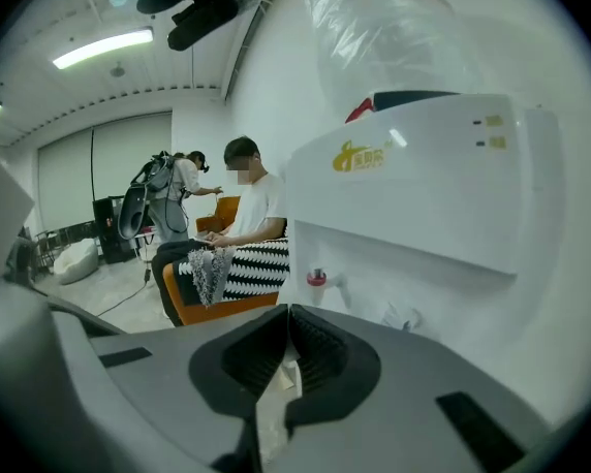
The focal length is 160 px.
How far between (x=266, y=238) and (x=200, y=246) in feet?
1.13

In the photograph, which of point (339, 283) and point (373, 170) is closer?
point (373, 170)

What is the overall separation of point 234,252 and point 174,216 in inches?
39.49

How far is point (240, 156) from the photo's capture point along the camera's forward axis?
0.79m

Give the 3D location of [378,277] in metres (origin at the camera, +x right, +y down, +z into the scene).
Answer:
(0.092, 0.046, 0.160)

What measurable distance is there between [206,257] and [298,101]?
87.5cm

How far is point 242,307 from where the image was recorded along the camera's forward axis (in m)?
0.59

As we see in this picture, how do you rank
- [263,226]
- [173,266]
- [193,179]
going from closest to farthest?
[173,266], [263,226], [193,179]

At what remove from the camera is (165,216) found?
3.566 feet

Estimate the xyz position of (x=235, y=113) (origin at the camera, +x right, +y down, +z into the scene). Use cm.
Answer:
(-88.4, -179.2, 179.7)

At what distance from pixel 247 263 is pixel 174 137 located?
2803 mm

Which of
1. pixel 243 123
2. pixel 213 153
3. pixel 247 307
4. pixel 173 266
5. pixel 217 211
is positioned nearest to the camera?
pixel 173 266

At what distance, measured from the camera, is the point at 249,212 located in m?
0.89

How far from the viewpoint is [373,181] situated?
0.11m

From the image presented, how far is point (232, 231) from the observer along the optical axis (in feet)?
2.95

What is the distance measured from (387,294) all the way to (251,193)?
3.010 feet

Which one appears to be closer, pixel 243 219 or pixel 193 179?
pixel 243 219

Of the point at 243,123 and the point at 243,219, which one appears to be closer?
the point at 243,219

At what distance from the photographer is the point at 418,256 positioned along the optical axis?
11.6cm

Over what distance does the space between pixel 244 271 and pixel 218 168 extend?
7.716ft

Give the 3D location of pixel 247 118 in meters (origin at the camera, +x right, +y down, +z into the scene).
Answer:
(-0.516, -1.262, 1.365)

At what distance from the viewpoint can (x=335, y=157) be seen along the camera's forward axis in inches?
5.45

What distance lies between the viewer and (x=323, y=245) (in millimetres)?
232
